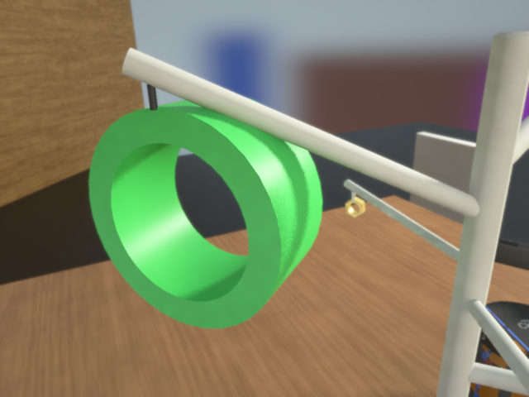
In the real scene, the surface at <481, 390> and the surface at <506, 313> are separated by 7.1 centimetres, point to point.
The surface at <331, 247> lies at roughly 77.6 centimetres from the camera.
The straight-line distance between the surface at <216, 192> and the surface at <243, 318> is 327.2 centimetres.
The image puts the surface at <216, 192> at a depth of 342.6 centimetres.
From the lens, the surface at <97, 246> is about 254.3 centimetres away.
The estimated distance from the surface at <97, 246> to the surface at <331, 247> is 213.2 centimetres.
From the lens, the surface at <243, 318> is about 18.0 centimetres away.
